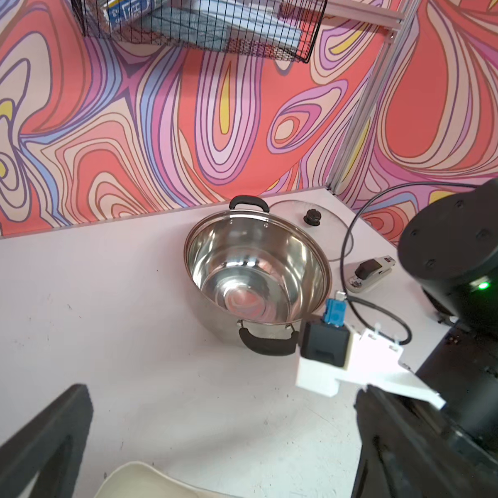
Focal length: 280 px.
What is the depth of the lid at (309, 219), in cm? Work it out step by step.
Actual size ≈ 21.3 cm
Opposite edges: (286, 200), (341, 245)
Size in the image = √((341 - 286)² + (245 - 200)²) = 71 px
Depth = focal length × actual size / size in the image = 280 × 21.3 / 71 = 84.0 cm
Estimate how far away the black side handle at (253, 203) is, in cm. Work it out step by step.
Actual size ≈ 8.2 cm
Opposite edges: (230, 201), (268, 205)
Size in the image = √((268 - 230)² + (205 - 201)²) = 38 px
Depth = focal length × actual size / size in the image = 280 × 8.2 / 38 = 60.4 cm
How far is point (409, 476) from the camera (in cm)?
7.0
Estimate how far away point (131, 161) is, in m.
0.65
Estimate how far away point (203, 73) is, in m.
0.61
